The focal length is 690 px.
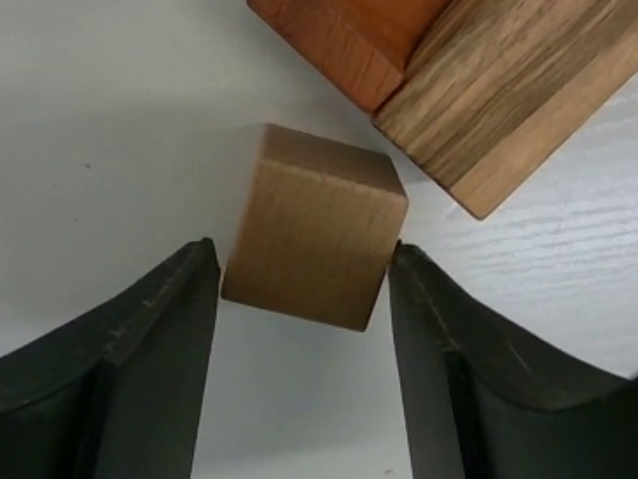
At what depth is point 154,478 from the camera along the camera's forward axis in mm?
106

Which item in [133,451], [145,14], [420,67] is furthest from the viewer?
[145,14]

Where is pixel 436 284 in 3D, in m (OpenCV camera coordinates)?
(0.020, 0.007, 0.116)

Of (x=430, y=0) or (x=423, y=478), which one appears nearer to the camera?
(x=423, y=478)

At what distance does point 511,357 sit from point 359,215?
5.4cm

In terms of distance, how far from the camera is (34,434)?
0.209 ft

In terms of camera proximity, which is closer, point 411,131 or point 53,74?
point 411,131

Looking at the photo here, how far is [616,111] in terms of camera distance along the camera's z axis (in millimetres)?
150

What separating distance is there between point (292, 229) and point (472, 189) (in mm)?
35

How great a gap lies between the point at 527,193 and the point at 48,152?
108 millimetres

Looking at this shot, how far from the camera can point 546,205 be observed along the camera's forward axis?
15.8 cm

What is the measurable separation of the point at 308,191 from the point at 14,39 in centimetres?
7.1

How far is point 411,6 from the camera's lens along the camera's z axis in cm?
12.9

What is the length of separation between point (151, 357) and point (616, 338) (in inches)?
4.76

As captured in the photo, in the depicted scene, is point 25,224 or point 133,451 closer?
point 133,451

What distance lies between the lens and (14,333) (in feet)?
0.551

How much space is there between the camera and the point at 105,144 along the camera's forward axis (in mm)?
151

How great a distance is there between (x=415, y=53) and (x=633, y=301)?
0.288 ft

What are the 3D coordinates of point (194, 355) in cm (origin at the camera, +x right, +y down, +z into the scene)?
(-2.4, 2.2, 13.4)

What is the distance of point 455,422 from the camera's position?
0.259 feet

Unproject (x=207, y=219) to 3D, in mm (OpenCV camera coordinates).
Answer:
(-26, -5, 158)

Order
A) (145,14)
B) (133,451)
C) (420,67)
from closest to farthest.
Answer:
(133,451) → (420,67) → (145,14)

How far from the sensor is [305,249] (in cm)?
13.5
